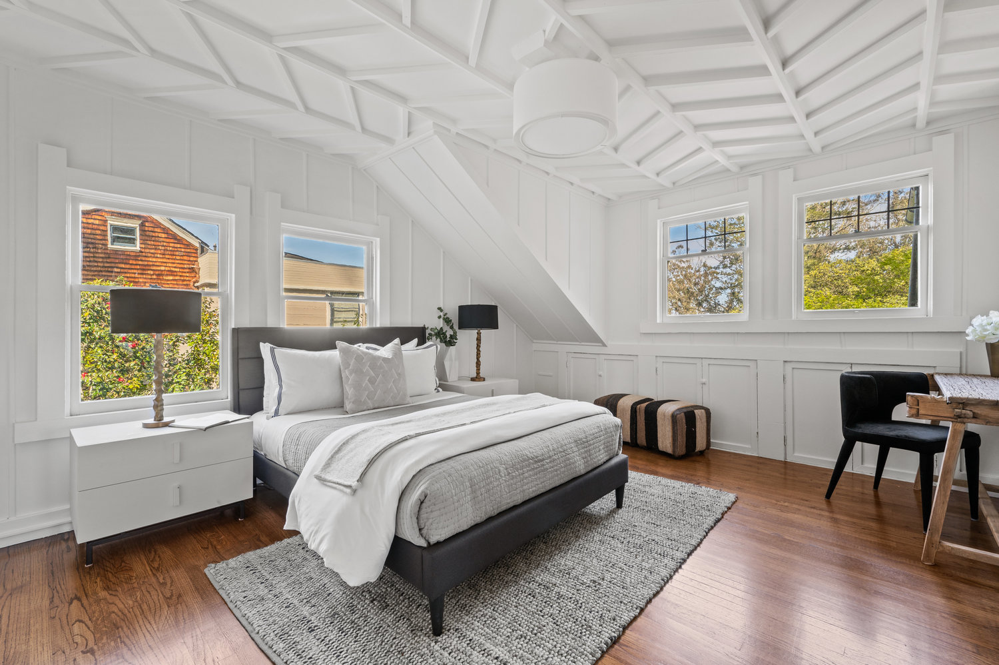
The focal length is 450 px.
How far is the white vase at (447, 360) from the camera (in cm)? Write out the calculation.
Opposite edges: (443, 343), (443, 381)
Actual span ≈ 37.7 cm
Span in the image = 381 − 343 = 38 px
Depth = focal length × actual span / span in the image = 450 × 37.7 / 38 = 446.4 cm
